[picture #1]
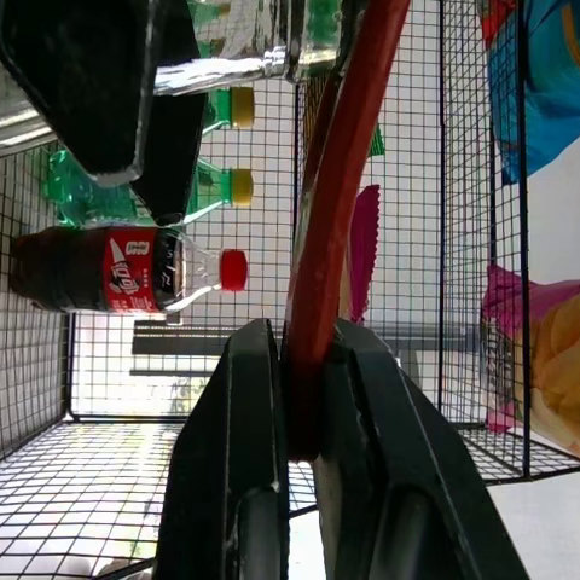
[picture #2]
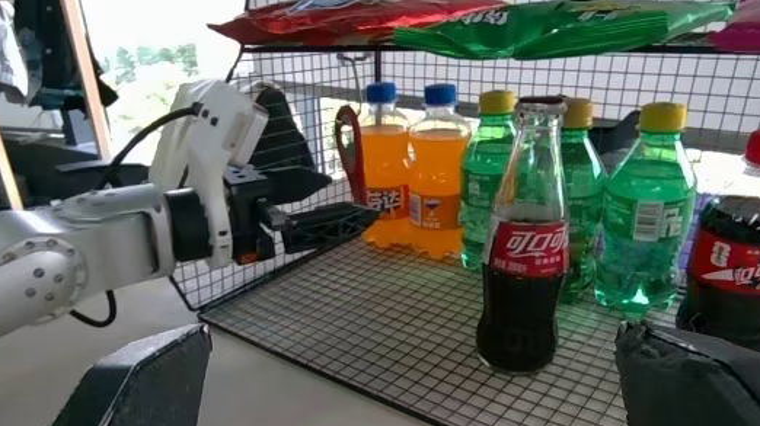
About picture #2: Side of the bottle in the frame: right.
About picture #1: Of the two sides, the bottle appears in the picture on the left.
